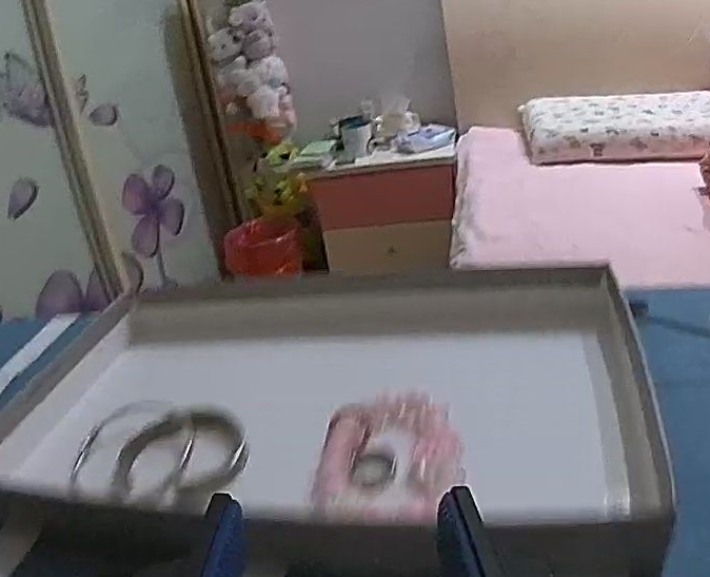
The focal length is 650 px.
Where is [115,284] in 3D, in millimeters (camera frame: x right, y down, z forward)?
(-646, -19, 1676)

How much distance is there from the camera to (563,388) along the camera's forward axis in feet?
1.04

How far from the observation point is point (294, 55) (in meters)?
2.19

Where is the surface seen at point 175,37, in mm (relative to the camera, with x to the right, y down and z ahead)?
(-611, -875, 2073)

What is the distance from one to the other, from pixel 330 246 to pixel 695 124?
3.885ft

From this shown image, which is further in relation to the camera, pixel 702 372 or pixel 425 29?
pixel 425 29

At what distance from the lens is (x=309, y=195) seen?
2132 millimetres

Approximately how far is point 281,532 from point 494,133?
6.455 feet

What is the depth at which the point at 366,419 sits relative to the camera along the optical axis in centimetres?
30.1

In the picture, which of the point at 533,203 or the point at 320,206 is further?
the point at 320,206

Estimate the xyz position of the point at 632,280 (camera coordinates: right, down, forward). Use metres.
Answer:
(0.488, -0.022, 1.074)

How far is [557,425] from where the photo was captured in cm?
29.0

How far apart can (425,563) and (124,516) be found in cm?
12.3

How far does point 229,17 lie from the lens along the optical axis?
6.482 feet

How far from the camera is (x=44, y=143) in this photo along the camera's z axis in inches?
56.96

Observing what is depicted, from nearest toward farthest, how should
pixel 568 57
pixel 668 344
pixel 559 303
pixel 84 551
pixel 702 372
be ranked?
pixel 84 551 → pixel 702 372 → pixel 668 344 → pixel 559 303 → pixel 568 57

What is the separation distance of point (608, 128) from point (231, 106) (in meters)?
1.20

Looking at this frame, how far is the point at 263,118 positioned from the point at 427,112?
0.56 metres

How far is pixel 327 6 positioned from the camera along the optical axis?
210.6cm

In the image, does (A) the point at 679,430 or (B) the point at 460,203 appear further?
(B) the point at 460,203

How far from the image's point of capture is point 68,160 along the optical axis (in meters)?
1.54

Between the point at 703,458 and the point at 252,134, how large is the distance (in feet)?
6.73

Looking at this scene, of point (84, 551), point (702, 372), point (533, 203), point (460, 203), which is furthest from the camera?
point (460, 203)
